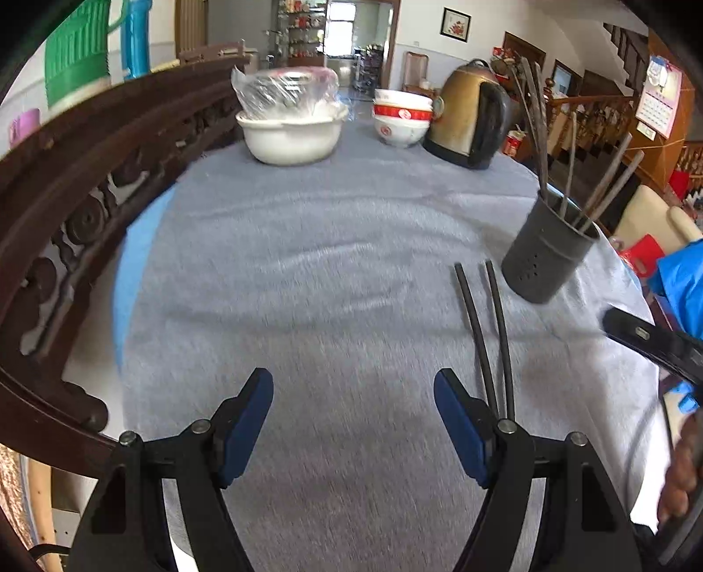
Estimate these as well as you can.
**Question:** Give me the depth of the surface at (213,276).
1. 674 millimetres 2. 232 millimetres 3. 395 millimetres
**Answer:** 2. 232 millimetres

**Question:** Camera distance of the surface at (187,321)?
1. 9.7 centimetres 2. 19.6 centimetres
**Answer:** 2. 19.6 centimetres

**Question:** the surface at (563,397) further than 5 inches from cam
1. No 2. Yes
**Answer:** 2. Yes

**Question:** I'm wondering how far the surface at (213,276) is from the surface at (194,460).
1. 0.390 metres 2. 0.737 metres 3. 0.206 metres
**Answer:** 3. 0.206 metres

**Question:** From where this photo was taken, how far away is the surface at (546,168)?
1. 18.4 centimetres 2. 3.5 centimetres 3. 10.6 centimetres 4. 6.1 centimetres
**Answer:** 1. 18.4 centimetres

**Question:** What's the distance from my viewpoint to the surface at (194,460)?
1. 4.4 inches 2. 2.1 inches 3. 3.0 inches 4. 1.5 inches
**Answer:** 2. 2.1 inches

